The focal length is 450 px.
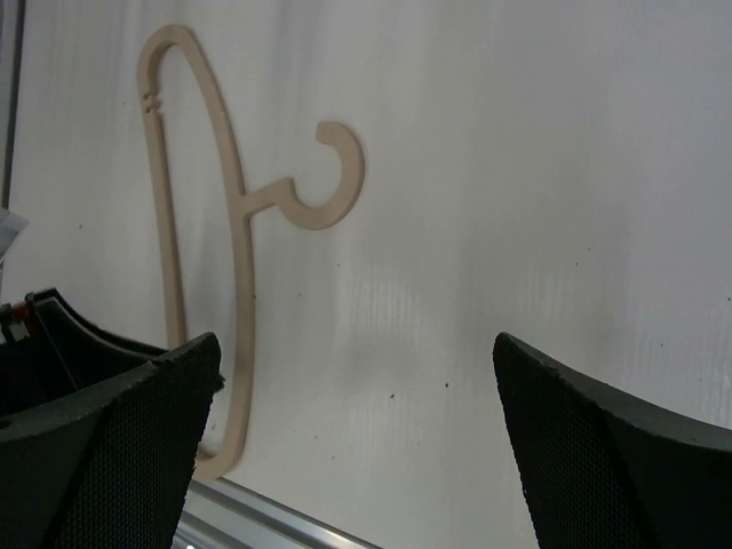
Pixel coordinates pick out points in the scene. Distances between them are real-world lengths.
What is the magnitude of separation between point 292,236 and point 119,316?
0.792ft

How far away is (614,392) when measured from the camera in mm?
95

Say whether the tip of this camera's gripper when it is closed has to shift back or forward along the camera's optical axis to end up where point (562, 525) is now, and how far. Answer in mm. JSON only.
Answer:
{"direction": "back", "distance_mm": 51}

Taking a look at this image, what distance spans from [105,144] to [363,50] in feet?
1.10

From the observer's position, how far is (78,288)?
1.656ft

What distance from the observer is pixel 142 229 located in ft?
1.45

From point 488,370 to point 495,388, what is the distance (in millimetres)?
11

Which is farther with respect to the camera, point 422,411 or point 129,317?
point 129,317

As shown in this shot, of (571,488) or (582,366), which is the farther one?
(582,366)

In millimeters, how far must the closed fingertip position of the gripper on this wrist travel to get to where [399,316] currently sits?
139

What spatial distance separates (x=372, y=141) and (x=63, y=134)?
1.491 feet

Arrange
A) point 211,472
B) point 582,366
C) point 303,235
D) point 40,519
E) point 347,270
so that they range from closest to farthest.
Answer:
point 40,519
point 582,366
point 347,270
point 303,235
point 211,472

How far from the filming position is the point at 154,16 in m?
0.45

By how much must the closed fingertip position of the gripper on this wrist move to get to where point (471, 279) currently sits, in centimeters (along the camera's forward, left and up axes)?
(11.2, -6.5, 1.9)

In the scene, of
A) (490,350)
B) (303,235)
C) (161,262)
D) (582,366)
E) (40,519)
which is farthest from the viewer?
(161,262)

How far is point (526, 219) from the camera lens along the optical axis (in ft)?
0.81

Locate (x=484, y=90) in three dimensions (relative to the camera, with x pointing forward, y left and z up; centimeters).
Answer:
(26.2, -7.0, 11.0)

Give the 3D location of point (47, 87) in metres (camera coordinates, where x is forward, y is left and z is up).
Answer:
(0.573, 0.412, 0.247)

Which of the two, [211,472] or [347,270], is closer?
[347,270]

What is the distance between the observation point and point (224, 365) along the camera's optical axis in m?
0.37

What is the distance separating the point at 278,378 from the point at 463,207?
18.5 cm

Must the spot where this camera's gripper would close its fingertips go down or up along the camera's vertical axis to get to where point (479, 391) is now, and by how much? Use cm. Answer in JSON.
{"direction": "down", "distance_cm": 4.5}

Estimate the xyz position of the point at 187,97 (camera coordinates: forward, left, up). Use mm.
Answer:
(416, 167, 169)

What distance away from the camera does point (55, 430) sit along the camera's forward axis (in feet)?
0.23

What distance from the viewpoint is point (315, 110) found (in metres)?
0.33

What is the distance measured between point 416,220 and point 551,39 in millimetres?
124

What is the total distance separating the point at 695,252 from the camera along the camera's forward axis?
20.5cm
